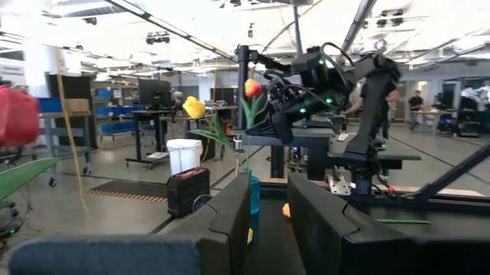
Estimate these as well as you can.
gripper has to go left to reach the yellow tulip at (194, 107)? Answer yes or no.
Yes

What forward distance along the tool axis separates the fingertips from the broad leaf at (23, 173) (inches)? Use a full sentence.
The approach depth from the fingertips to the broad leaf at (23, 173) is about 2.8 inches.

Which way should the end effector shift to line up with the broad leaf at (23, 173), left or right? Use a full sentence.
In this image, the broad leaf at (23, 173) sits on the gripper's left.

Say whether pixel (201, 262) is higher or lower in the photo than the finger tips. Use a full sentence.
Pixel (201, 262) is lower in the photo.

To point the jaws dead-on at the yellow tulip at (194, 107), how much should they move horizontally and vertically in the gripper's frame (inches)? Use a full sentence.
The in-plane displacement from the gripper axis to the yellow tulip at (194, 107) amounts to 4.6 inches left and 2.1 inches down.

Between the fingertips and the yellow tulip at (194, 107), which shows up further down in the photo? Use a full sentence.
In the photo, the fingertips appear further down.

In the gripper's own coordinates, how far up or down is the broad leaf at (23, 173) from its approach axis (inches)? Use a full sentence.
The TCP, moving up or down in the tool frame to center on the broad leaf at (23, 173), needs to go 1.3 inches down.

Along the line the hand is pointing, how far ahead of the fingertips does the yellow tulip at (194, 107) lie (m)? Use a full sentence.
Depth-wise, along the approach, the yellow tulip at (194, 107) lies in front of the fingers by 0.397 metres.

